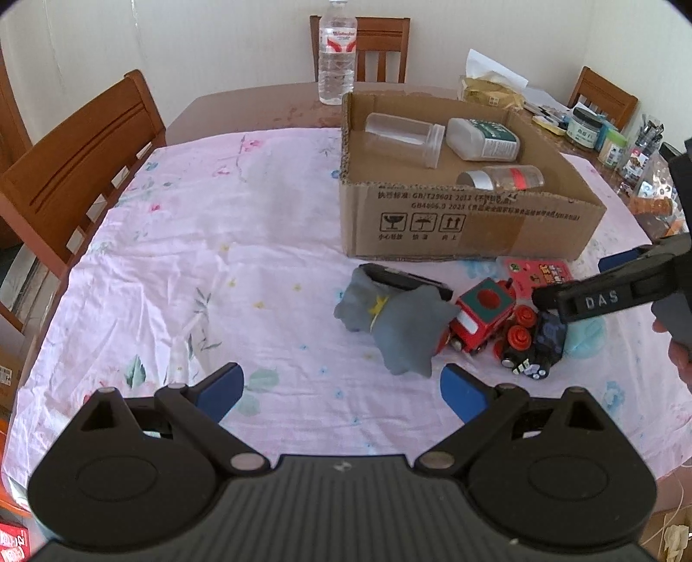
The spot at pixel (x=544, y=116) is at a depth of 21.4 inches.
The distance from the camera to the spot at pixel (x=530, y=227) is 9.4 inches.
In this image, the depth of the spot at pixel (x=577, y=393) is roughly 3.0 inches.
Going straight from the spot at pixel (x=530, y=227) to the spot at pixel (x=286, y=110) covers 18.1 inches.
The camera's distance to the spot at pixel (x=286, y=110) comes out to 19.9 inches.
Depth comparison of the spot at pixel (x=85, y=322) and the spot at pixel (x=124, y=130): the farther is the spot at pixel (x=124, y=130).
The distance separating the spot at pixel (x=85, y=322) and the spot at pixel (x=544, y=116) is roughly 34.3 inches.
